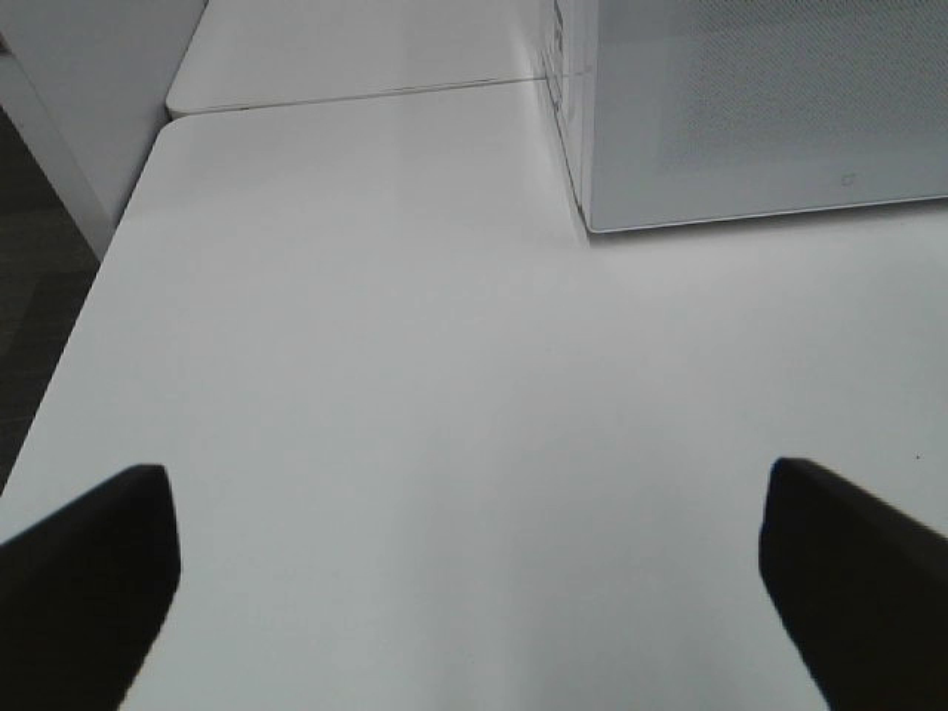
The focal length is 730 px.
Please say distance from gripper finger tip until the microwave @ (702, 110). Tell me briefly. About 392 mm straight-line.
